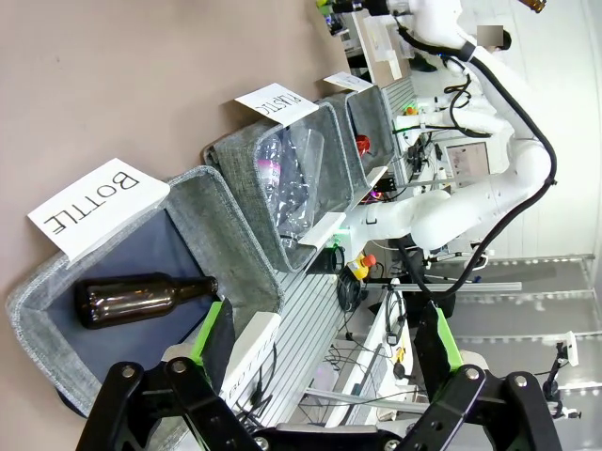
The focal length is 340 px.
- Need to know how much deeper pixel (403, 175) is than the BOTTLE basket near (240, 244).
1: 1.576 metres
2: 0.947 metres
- 1
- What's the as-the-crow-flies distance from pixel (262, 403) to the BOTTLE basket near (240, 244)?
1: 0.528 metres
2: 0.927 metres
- 1
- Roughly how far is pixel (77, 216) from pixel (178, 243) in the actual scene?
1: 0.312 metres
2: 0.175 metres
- 2
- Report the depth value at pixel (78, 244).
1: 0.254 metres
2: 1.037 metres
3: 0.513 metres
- 1
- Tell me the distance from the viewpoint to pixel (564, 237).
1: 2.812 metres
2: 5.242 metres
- 1
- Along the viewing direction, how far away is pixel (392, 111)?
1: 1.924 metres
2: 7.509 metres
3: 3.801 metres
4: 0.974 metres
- 1
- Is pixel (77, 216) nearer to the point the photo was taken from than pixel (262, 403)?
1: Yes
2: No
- 1
